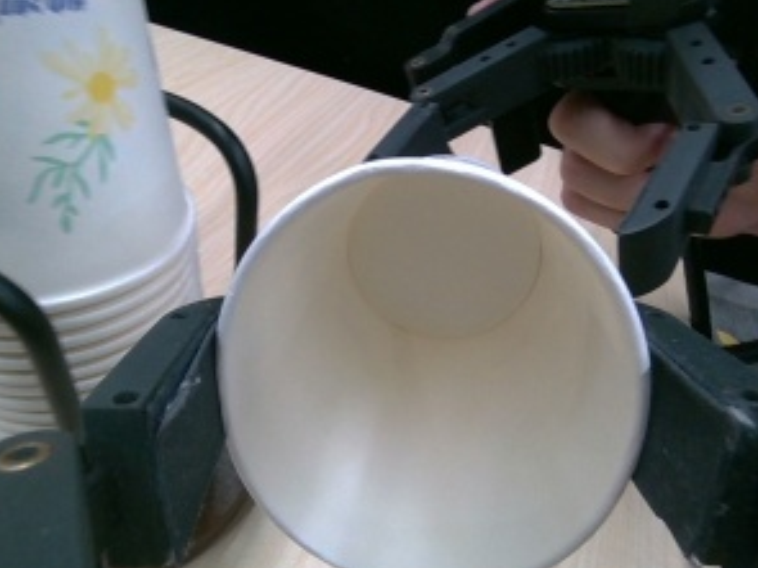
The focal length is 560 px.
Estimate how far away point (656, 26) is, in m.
0.173
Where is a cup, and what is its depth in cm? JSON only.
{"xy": [479, 433], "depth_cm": 10.4}
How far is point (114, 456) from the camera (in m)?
0.068
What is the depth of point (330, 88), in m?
0.520
